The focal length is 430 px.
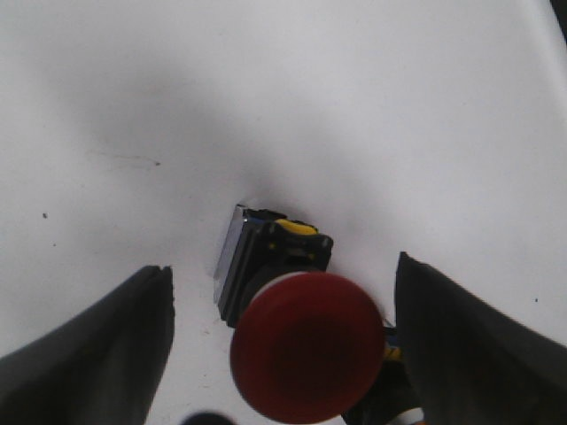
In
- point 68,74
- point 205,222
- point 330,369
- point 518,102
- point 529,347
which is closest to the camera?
point 529,347

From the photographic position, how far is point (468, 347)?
3.50 inches

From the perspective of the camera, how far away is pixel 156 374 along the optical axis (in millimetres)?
110

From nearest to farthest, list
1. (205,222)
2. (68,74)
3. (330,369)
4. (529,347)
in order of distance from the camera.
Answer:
(529,347) → (330,369) → (68,74) → (205,222)

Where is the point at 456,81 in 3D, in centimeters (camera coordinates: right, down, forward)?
(7.1, -4.6, 18.1)

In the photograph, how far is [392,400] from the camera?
0.459 ft

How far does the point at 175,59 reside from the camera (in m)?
0.155

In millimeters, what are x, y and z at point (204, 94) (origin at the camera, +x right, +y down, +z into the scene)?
(-29, -36, 159)

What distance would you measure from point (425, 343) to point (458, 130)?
0.354 feet

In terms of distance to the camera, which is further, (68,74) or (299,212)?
(299,212)

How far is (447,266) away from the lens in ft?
0.650

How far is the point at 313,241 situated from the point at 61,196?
0.090 meters

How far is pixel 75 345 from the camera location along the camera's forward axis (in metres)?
0.078

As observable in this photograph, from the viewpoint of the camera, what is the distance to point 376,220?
0.185 metres

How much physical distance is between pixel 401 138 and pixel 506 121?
0.050 meters

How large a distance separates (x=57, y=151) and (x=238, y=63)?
0.071m

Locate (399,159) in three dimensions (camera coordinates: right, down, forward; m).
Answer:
(0.048, -0.014, 0.182)

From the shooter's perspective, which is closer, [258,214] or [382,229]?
[258,214]

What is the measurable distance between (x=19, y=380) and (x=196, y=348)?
118 millimetres

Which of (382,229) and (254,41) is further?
(382,229)

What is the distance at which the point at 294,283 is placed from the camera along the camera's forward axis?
4.03 inches

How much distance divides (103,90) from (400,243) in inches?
5.24

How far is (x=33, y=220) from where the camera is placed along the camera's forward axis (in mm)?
154
